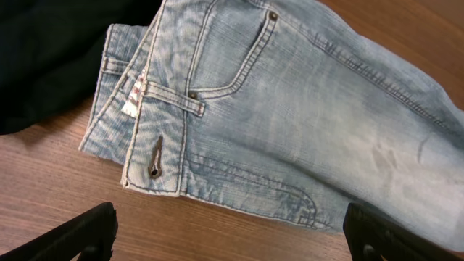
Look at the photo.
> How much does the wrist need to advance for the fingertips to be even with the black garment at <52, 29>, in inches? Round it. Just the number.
5
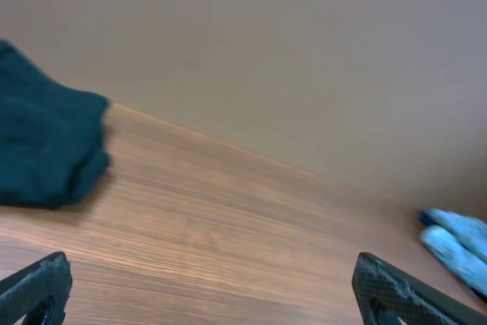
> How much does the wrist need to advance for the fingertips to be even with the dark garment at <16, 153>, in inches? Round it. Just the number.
8
